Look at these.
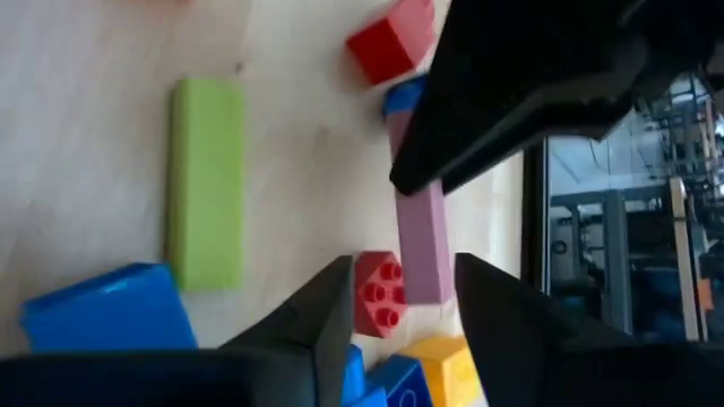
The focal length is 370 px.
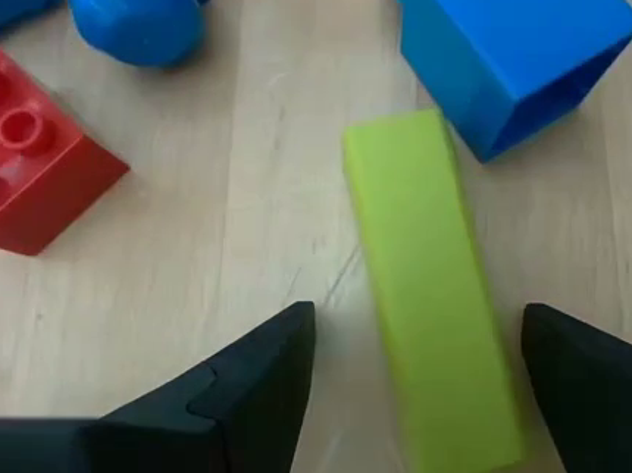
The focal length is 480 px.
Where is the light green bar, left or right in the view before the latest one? left
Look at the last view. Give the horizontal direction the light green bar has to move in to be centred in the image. left
